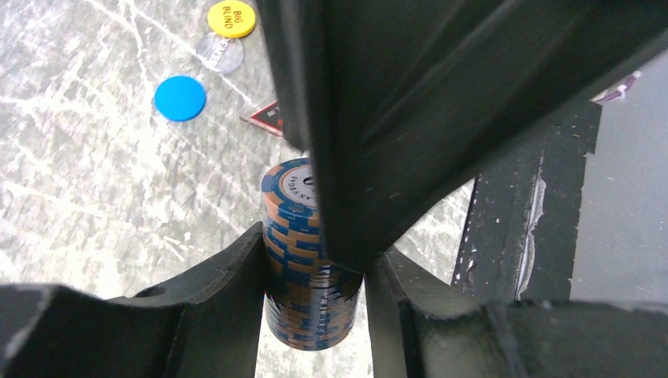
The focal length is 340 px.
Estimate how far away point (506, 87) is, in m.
0.060
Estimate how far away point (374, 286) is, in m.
0.112
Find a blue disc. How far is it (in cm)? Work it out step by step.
Position in the image: (179, 98)
Opposite edges: (154, 98), (205, 98)
Apparent size = 205 − 154 = 51 px
Real size ≈ 5.1 cm
Distance from the camera = focal length × real size / apparent size = 340 × 5.1 / 51 = 34.0 cm
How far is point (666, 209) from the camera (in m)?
0.372
